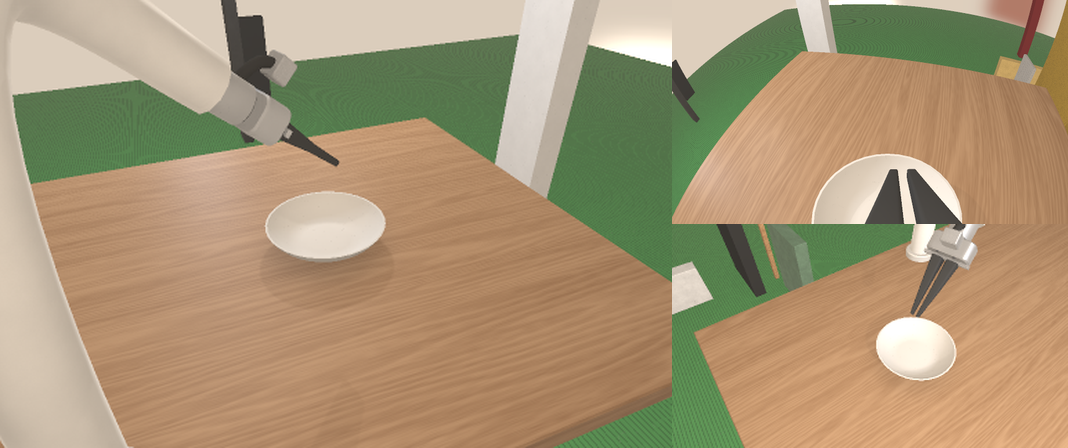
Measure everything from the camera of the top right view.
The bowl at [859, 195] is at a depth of 25 centimeters.
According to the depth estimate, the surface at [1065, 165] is 22 centimeters from the camera.
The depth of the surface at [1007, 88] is 38 centimeters.
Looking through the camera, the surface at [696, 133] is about 157 centimeters away.
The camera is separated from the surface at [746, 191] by 26 centimeters.
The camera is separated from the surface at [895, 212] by 7 centimeters.
